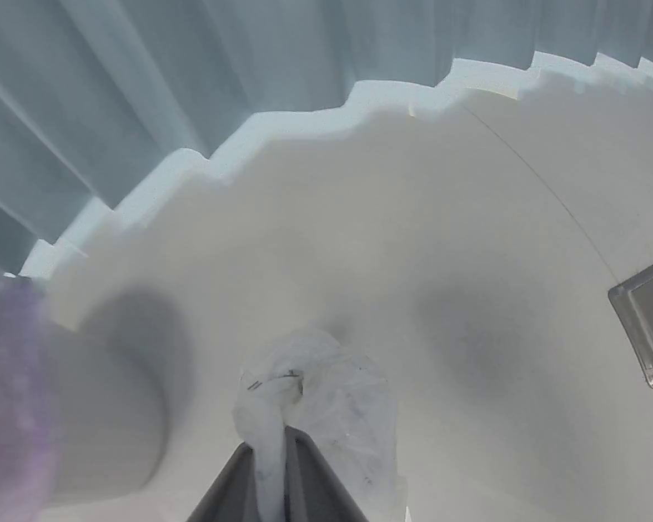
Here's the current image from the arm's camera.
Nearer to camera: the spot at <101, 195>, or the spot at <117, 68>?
spot at <117, 68>
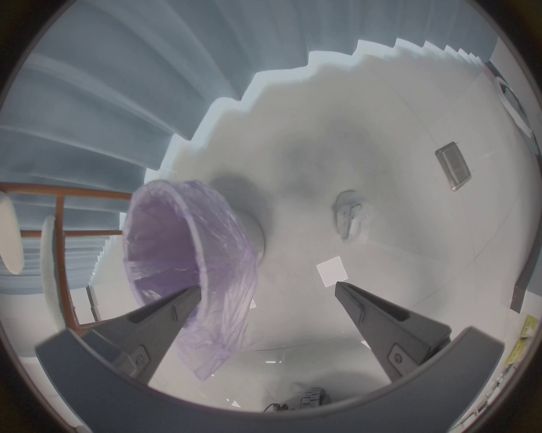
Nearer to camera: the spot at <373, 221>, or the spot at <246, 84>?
spot at <373, 221>
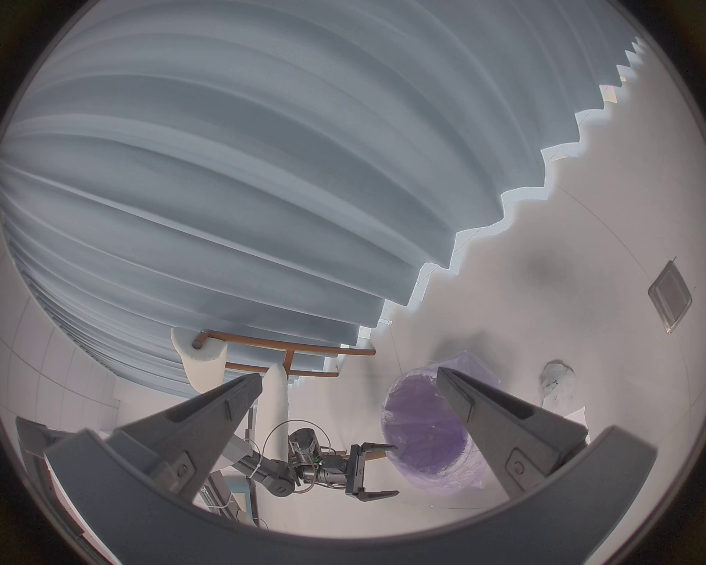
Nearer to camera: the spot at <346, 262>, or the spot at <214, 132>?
spot at <214, 132>
